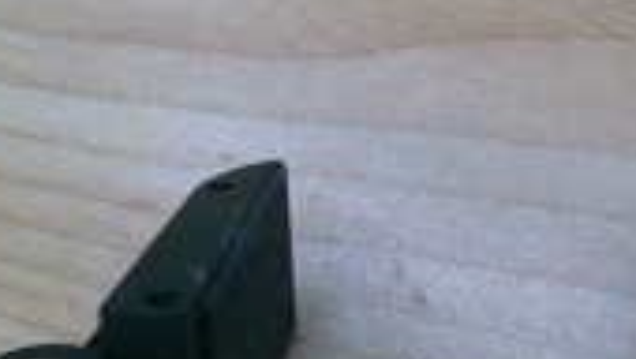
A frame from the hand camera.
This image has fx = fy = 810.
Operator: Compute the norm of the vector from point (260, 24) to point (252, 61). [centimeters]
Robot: Somewhere around 0.8 cm.
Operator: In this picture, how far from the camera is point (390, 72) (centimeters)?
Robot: Roughly 12.6 cm from the viewpoint.
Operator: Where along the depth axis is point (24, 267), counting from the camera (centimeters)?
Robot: 11.7 cm, roughly.
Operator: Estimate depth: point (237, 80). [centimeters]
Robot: 12.9 cm or so.
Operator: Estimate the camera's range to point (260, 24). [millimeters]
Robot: Around 134 mm.
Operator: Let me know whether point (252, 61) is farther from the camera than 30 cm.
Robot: No
